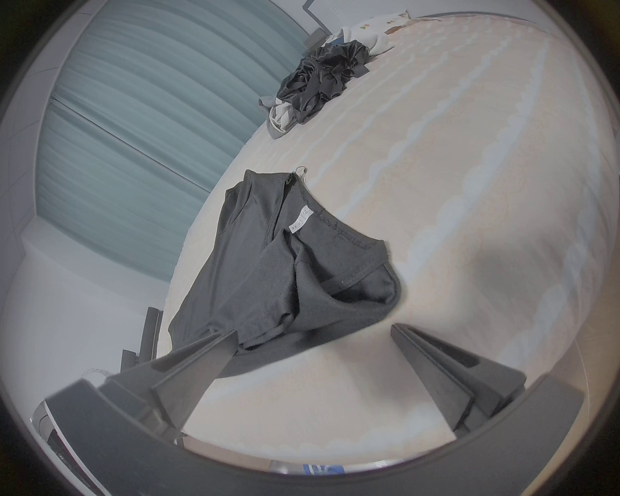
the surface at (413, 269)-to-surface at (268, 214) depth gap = 146 mm
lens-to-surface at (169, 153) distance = 1099 mm
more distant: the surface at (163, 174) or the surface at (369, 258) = The surface at (163, 174)
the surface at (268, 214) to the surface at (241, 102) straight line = 1515 mm
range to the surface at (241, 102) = 1060 mm
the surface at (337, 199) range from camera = 156 mm
